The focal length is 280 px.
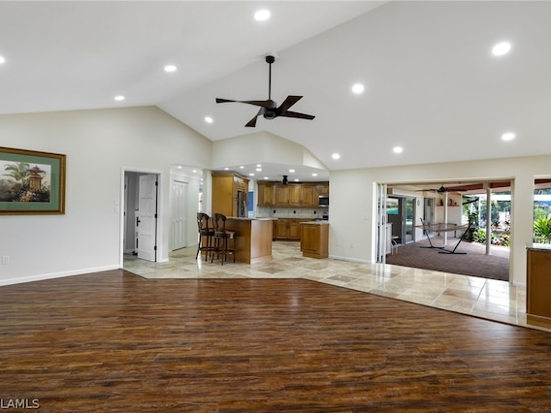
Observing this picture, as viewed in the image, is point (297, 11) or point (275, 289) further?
point (275, 289)

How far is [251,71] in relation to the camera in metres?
4.32

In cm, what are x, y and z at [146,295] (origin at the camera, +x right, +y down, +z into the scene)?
(-188, 130, 408)

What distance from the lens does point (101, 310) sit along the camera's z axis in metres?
3.46

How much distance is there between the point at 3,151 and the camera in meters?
4.30

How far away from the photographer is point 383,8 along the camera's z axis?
9.49ft

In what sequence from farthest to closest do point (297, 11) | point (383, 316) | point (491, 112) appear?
point (491, 112), point (383, 316), point (297, 11)

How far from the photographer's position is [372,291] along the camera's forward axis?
4373 mm

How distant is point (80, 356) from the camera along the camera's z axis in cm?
239

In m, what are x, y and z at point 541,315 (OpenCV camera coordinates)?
(3.08, 1.26, 3.11)

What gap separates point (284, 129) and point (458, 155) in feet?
11.4

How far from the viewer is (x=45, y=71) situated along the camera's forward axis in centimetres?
301

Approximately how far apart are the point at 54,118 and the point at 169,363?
475 centimetres

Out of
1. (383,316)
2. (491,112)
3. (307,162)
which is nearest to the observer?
(383,316)

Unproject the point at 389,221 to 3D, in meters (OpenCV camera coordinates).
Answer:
(4.32, 0.57, 10.33)

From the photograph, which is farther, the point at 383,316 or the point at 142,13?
the point at 383,316

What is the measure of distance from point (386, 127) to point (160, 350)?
4775 mm

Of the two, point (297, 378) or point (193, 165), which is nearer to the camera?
point (297, 378)

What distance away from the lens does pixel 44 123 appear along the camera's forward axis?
4695mm

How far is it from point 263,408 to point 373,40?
12.7ft

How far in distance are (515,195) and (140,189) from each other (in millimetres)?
7811

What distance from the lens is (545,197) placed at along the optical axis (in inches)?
315

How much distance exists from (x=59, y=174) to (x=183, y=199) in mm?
3540
